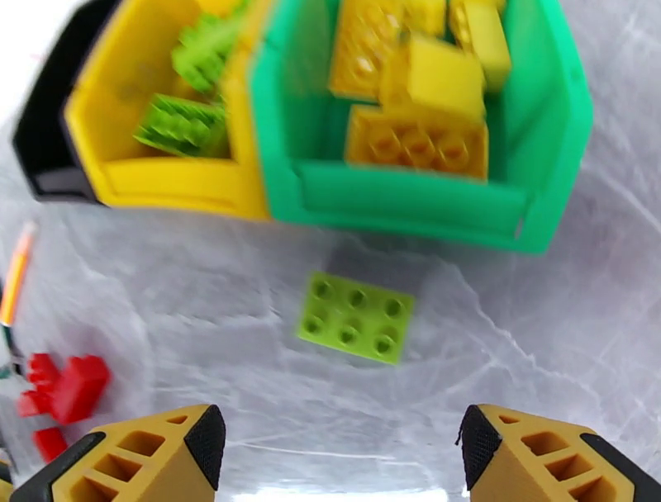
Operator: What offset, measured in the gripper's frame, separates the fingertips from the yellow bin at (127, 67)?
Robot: Left: 5.2 inches, up: 4.5 inches, forward: 5.3 inches
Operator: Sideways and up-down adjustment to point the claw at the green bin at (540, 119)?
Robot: Right: 3.1 inches, up: 3.1 inches
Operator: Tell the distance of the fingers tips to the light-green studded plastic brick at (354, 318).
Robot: 2.5 inches
